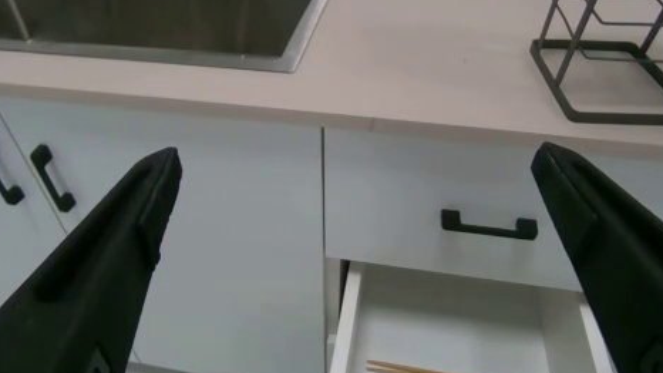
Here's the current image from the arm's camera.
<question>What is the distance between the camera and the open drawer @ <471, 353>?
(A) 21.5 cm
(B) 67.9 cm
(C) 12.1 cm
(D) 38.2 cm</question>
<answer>B</answer>
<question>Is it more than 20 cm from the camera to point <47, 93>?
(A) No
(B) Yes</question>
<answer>B</answer>
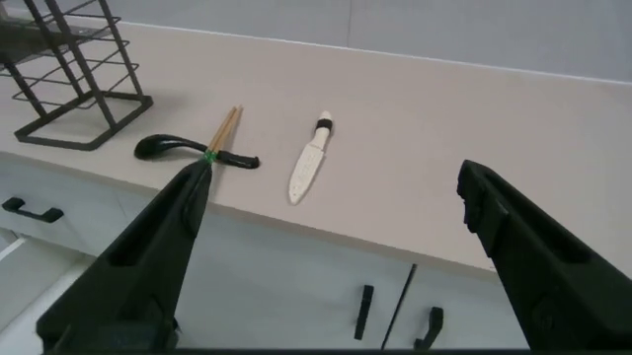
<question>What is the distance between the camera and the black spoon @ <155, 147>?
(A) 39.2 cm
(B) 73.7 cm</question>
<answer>A</answer>
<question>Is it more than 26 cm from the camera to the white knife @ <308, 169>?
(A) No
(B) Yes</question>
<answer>B</answer>
